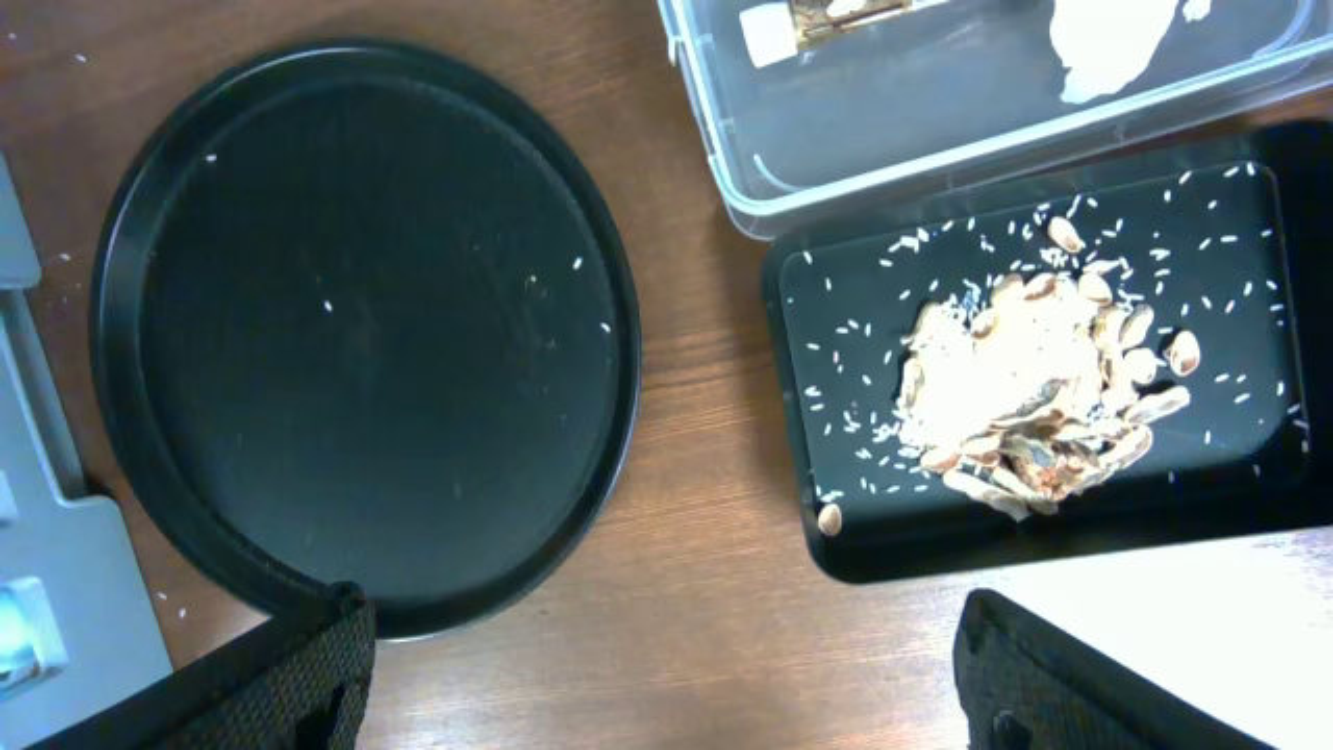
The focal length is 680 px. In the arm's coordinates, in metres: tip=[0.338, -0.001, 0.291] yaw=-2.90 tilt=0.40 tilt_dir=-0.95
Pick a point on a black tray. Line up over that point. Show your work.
Black tray: pixel (1229, 486)
Spot straight below the gripper: (743, 403)
Offset right in the image ~ 0.253 m
Offset up in the image ~ -0.038 m
Image right, in the arm's axes = (cos(yaw), sin(yaw)) = (cos(-2.90), sin(-2.90)) = (-0.971, -0.239)
Image up, in the arm's axes = (-sin(yaw), cos(yaw)) = (0.239, -0.971)
Move = offset right * image right + offset up * image up = 0.253 * (-0.971, -0.239) + (-0.038) * (0.239, -0.971) = (-0.255, -0.024) m
New position = tip + move = (0.338, -0.001) + (-0.255, -0.024) = (0.083, -0.025) m
Length of the move = sqrt((-0.255)**2 + (-0.024)**2) = 0.256 m
Lined up before the move (within 0.02 m)? 0.256 >= 0.02, so no
